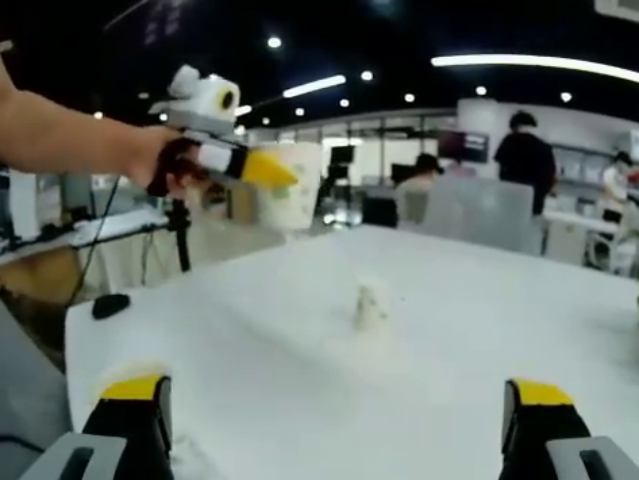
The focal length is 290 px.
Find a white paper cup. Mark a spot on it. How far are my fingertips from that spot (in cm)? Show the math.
Where the fingertips would meet: at (357, 373), depth ≈ 12.8 cm
White paper cup: at (285, 210), depth ≈ 26.5 cm
Ahead = object depth - fingertip depth = 26.5 - 12.8 = 13.7 cm
Right of the fingertips ≈ -5.6 cm
Down from the fingertips ≈ -9.9 cm
Straight-line distance = √(ahead² + right² + down²) = √(13.7² + (-5.6)² + (-9.9)²) = 17.8 cm
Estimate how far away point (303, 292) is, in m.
0.60
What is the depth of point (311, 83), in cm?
411.7
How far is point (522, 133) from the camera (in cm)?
173.5
